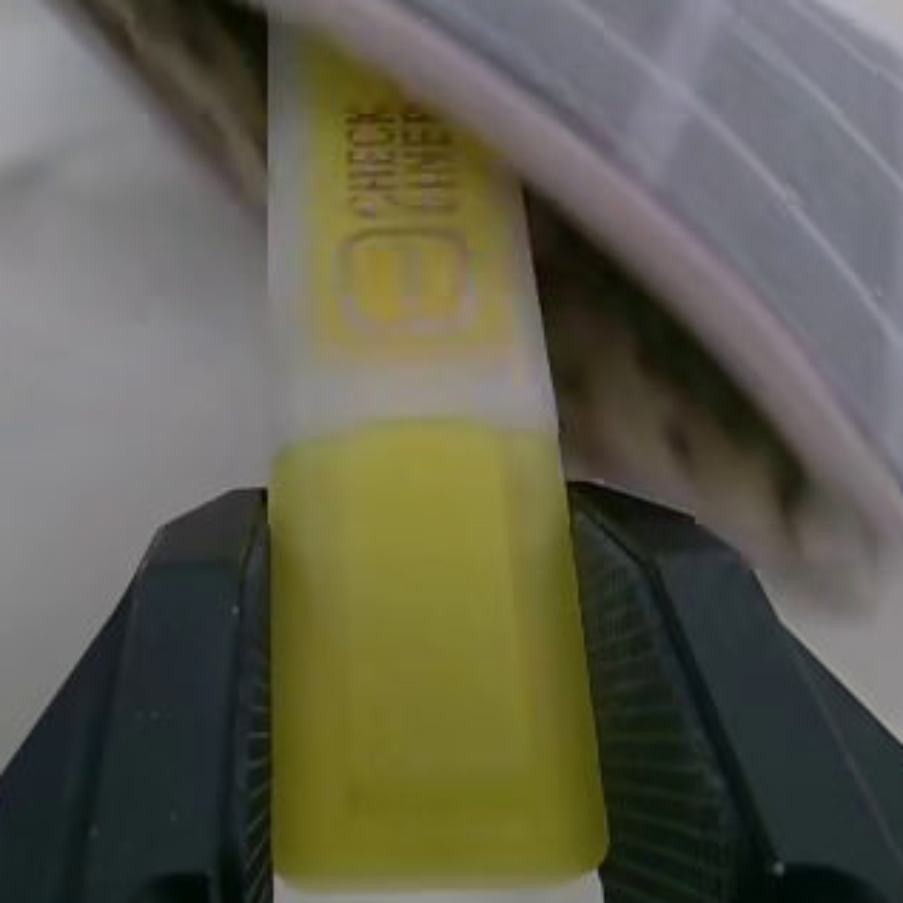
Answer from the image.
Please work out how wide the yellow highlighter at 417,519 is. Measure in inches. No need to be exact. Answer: 1 in wide.
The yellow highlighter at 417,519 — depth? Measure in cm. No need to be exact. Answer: Maybe 9 cm.
